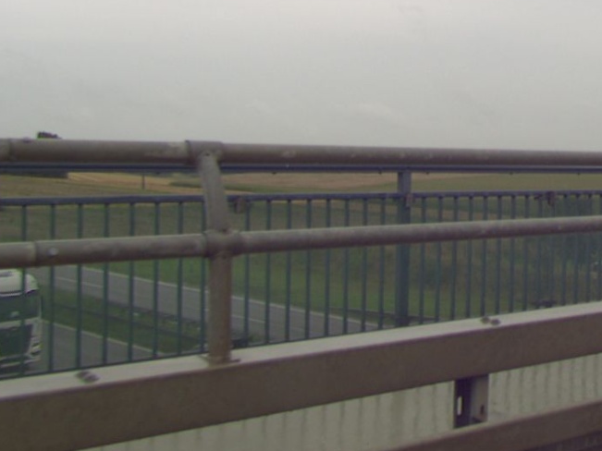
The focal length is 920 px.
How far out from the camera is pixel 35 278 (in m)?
4.90

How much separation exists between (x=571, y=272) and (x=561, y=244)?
222mm

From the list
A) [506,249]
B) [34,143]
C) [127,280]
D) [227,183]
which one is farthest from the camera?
[506,249]

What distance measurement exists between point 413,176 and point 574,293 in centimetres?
169

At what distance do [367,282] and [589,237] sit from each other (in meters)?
1.98

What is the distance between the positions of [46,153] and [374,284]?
3624 millimetres

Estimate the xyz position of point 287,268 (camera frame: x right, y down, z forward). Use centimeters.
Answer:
(-6, 24, 556)

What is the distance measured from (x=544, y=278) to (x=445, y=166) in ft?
3.97

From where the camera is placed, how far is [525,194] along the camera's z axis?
21.3ft

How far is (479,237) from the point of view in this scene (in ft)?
20.6

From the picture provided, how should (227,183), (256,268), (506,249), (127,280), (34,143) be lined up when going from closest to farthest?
1. (34,143)
2. (227,183)
3. (127,280)
4. (256,268)
5. (506,249)

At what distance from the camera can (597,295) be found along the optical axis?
271 inches

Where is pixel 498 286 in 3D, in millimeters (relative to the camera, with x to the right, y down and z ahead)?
(1388, 421, 6345)

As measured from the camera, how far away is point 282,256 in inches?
219

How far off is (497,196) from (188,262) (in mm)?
2280

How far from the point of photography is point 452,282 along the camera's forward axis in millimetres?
6167

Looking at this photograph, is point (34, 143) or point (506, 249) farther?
point (506, 249)

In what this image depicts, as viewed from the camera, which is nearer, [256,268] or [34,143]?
[34,143]

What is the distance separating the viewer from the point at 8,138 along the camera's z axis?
8.03 feet

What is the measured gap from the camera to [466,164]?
20.5ft

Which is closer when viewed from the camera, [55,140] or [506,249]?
[55,140]

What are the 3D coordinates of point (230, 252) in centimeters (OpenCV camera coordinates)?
(-37, 14, 542)

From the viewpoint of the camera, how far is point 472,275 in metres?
6.22
